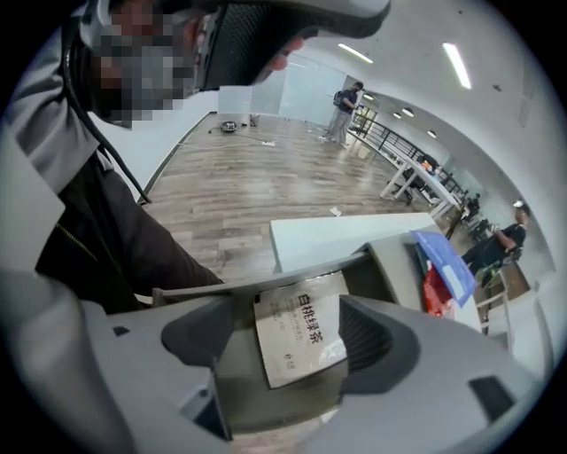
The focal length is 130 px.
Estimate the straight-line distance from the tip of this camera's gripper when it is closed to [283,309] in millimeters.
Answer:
21

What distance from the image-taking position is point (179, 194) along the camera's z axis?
111.8 cm

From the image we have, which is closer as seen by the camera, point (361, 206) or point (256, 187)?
point (256, 187)

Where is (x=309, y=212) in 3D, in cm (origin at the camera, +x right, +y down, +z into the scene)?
(24.5, -17.8, 131.5)

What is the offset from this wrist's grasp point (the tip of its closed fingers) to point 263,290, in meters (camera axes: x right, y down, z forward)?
(-0.013, 0.003, 0.010)

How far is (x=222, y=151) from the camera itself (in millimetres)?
1736

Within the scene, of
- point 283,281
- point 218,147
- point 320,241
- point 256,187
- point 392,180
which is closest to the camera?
point 283,281

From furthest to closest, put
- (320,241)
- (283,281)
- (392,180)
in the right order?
(392,180), (320,241), (283,281)

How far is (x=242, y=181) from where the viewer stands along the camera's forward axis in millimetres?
1395

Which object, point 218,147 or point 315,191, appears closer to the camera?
point 315,191

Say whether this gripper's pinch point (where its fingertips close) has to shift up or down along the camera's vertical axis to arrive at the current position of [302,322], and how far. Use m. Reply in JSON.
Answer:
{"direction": "down", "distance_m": 0.031}

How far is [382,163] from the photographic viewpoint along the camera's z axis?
10.222 feet

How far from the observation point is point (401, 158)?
3.347 m

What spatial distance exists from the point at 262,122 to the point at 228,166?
2.586 m

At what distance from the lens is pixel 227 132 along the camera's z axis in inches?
87.99

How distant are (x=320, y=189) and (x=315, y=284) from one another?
1.615 meters

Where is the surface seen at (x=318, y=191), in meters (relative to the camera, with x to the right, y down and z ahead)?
(0.404, -0.474, 1.559)

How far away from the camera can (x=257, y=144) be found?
2.056 metres

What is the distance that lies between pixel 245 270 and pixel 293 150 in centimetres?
216.6

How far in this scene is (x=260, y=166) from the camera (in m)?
1.643

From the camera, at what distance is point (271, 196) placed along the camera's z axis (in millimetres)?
1340

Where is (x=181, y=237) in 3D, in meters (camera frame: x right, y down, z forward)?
(-0.813, 0.055, 0.891)

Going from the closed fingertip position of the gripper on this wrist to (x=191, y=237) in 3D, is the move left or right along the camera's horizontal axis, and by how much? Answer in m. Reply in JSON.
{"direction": "left", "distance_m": 0.718}

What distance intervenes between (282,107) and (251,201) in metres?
4.643

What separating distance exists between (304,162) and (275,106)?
3.648 m

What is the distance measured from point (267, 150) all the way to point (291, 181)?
881mm

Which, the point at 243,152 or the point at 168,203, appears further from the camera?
the point at 243,152
